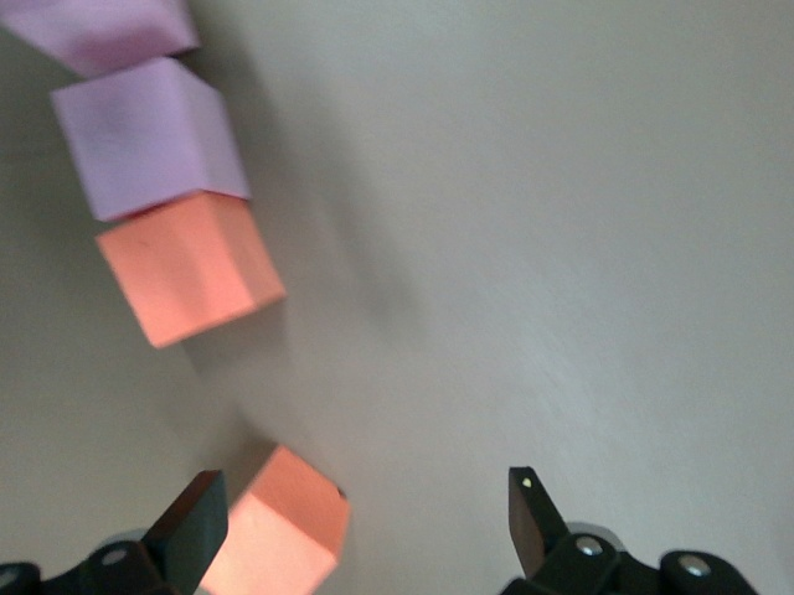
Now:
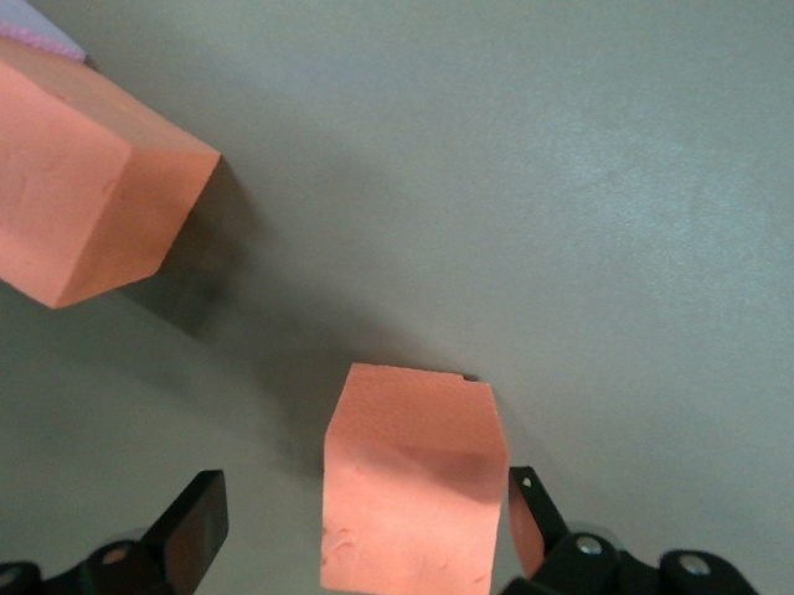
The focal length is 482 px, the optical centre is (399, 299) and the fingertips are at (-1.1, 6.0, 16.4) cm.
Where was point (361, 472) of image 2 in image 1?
[256, 524]
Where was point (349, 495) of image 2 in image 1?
[241, 533]
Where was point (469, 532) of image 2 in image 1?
[290, 586]
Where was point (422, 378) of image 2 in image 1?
[315, 481]
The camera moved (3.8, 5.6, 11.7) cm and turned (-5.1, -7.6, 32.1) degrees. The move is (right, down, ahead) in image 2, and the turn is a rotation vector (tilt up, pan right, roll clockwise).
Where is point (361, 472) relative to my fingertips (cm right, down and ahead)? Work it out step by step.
Match in image 1: (256, 524)
Lens distortion: small
Corrected for the turn = (256, 524) rotated by (5.1, 7.6, -32.1) degrees = (446, 495)
Shift in x = 446 - 361 = 85 px
Pixels from centre = 446 - 399 = 47 px
Depth = (focal length * move right - pixels from centre * move ahead) / shift = (482 * 3.8 - 47 * 11.7) / 85 = (1831.6 - 549.9) / 85 = 1281.7 / 85 = 15.1 cm
Right of the camera = (x - centre x) * depth / focal length = (361 - 399) * 15.1 / 482 = -1.2 cm
Down from the camera = (y - centre y) * depth / focal length = (472 - 299) * 15.1 / 482 = 5.4 cm
From the fingertips = (right, down, depth) - fingertips = (-1.2, 5.4, 15.1) - (-1.1, 6.0, 16.4) = (-0.1, -0.6, -1.3) cm
Between the fingers? yes
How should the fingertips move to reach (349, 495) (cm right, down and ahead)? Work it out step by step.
Match in image 1: (241, 533)
Lens distortion: small
Corrected for the turn = (241, 533) rotated by (5.1, 7.6, -32.1) degrees = (438, 509)
Shift in x = 438 - 349 = 89 px
Pixels from centre = 438 - 399 = 39 px
Depth = (focal length * move right - pixels from centre * move ahead) / shift = (482 * 3.8 - 39 * 11.7) / 89 = (1831.6 - 456.3) / 89 = 1375.3 / 89 = 15.5 cm
Right of the camera = (x - centre x) * depth / focal length = (349 - 399) * 15.5 / 482 = -1.6 cm
Down from the camera = (y - centre y) * depth / focal length = (495 - 299) * 15.5 / 482 = 6.3 cm
From the fingertips = (right, down, depth) - fingertips = (-1.6, 6.3, 15.5) - (-1.1, 6.0, 16.4) = (-0.5, 0.3, -0.9) cm
Between the fingers? yes
